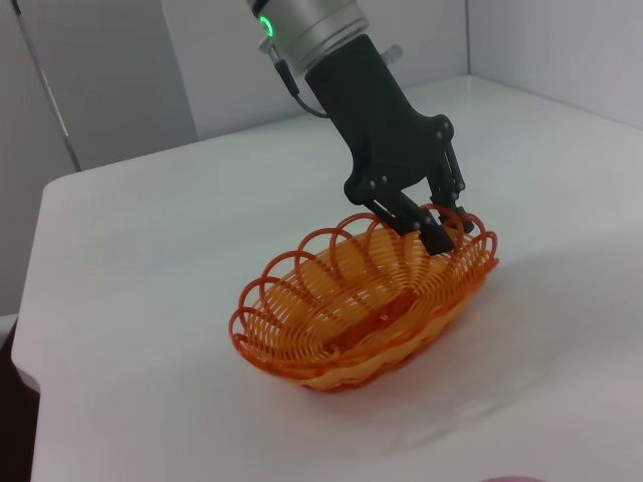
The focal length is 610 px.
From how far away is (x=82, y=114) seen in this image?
1.032m

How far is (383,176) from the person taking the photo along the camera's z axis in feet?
1.055

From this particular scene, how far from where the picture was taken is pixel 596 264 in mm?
388

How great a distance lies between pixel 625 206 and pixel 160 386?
344 mm

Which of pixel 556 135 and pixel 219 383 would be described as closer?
pixel 219 383

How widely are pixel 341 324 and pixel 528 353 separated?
10.4 centimetres

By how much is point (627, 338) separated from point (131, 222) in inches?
16.87

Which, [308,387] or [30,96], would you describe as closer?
[308,387]

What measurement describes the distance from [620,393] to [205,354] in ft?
0.742

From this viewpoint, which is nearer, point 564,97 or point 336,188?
point 336,188

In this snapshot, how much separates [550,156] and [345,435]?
0.363 metres

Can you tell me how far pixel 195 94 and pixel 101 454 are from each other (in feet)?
1.813

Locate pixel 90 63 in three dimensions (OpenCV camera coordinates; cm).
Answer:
(-38.1, -28.8, 98.9)

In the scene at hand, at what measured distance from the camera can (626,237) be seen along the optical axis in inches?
16.15

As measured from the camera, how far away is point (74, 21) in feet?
3.135

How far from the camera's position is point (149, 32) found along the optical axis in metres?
0.975

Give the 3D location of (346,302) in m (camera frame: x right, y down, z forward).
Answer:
(0.011, 0.037, 0.367)

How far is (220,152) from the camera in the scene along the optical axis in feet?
2.348

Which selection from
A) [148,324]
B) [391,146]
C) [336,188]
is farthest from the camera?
[336,188]

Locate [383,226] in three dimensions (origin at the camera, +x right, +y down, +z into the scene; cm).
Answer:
(3.6, -1.0, 39.0)

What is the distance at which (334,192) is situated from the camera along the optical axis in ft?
1.831

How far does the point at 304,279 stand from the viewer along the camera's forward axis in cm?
36.8

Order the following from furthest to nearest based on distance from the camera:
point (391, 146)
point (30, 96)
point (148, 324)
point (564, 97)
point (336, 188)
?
point (30, 96) > point (564, 97) > point (336, 188) > point (148, 324) > point (391, 146)
